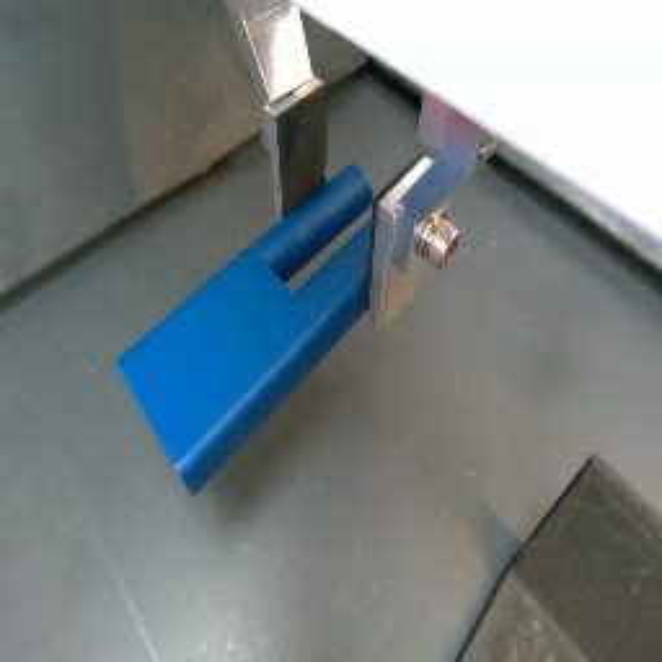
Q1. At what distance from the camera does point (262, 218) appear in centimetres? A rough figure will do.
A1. 22

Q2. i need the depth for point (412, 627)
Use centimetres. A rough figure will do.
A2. 14

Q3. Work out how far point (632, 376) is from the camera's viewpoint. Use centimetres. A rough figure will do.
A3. 18

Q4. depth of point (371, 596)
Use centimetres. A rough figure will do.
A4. 14

